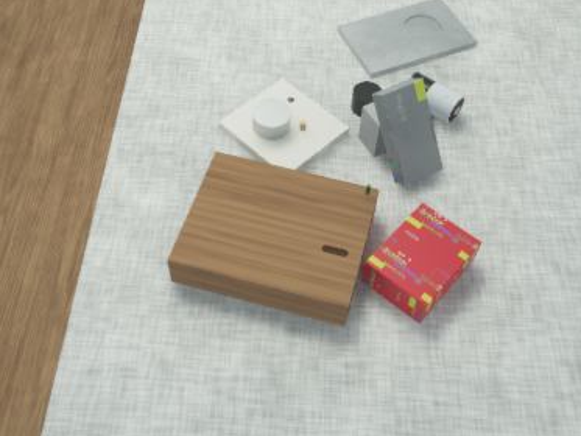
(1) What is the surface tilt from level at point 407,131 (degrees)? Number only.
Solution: 51
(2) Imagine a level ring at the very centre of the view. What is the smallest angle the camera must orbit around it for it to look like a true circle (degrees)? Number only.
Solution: 35
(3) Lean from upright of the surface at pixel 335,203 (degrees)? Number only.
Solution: 90
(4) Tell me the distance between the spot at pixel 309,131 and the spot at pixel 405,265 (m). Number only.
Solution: 0.203
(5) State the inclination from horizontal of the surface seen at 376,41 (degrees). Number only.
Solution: 0
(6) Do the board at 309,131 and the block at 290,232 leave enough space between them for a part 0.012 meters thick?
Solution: No.
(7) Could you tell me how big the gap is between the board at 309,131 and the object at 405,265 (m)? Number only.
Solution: 0.128
